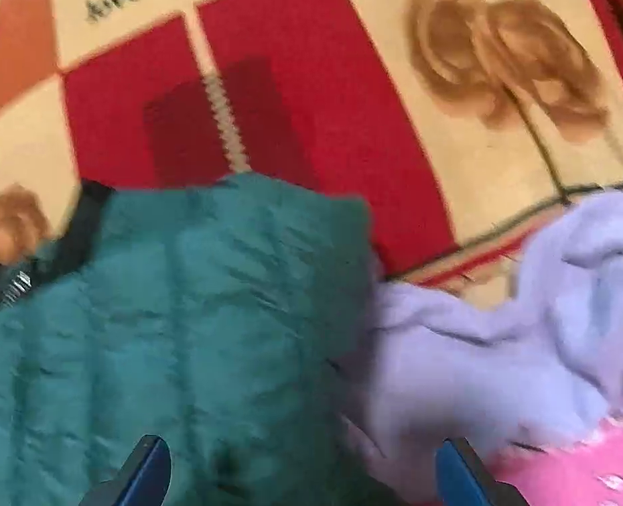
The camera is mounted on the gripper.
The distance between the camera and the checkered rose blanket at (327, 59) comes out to 30.8 centimeters.
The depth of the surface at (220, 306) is 19.5 centimeters.
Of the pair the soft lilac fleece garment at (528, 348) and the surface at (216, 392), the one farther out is the soft lilac fleece garment at (528, 348).
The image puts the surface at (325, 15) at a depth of 30.7 centimeters.
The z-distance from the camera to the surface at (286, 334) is 18.8 centimeters.
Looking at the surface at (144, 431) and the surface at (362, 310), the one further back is the surface at (362, 310).
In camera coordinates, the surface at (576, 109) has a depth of 28.8 centimeters.
